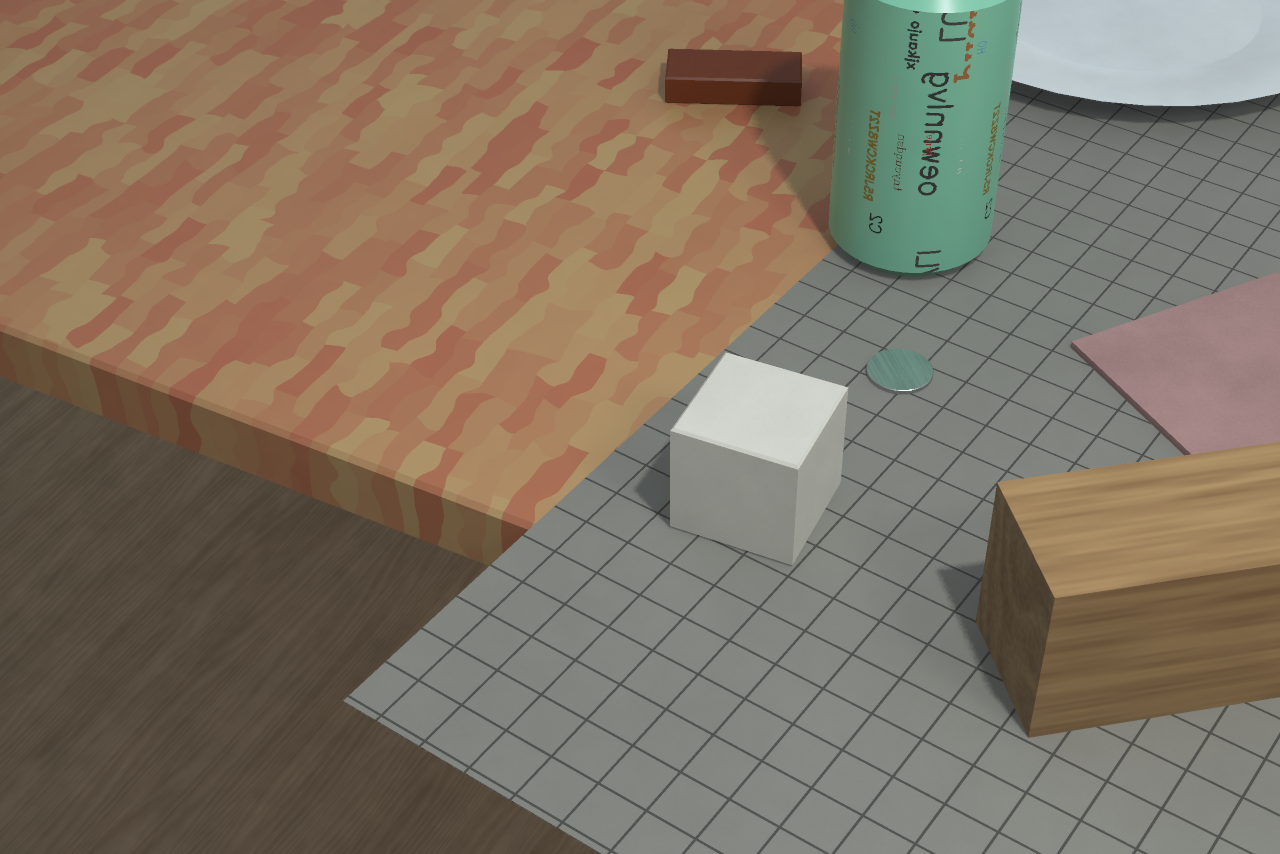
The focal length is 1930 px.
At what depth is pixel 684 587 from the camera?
634 mm

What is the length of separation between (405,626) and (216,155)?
3.392 ft

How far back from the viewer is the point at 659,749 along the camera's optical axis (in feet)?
1.911

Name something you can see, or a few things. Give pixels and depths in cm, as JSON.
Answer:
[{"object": "block", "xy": [733, 77], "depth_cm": 85.2}, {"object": "cube", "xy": [757, 457], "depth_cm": 61.6}]

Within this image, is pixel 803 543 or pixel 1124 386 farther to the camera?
pixel 1124 386

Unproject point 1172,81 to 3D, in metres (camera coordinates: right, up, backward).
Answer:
(0.235, 0.153, -0.851)

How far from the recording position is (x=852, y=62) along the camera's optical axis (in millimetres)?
713

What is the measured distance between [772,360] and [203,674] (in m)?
1.174

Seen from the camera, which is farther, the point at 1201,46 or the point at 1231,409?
the point at 1201,46

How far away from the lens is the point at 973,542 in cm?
64.9

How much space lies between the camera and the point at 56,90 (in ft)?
2.868

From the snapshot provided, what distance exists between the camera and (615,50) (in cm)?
89.7

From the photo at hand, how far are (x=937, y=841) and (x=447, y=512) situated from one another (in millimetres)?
214

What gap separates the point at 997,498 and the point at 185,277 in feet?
1.153

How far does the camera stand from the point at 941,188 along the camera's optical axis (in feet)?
2.388

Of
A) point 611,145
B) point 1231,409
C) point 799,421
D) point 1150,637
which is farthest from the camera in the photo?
point 611,145

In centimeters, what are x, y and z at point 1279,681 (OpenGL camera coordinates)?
(19.6, -7.8, -59.1)

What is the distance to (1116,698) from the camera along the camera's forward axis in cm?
58.0
